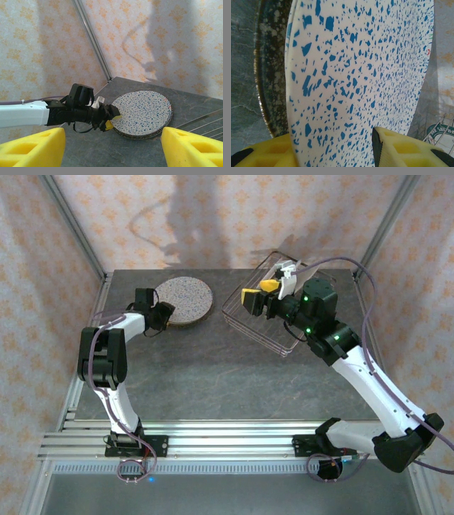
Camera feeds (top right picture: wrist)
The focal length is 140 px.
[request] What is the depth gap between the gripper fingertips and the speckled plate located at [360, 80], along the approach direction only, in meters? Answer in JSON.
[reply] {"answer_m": 0.035}
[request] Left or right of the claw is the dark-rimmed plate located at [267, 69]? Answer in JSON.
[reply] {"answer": "left"}
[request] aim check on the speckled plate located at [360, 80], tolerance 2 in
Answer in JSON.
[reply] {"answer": true}
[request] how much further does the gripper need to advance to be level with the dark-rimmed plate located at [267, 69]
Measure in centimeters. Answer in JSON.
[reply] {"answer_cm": 0.7}
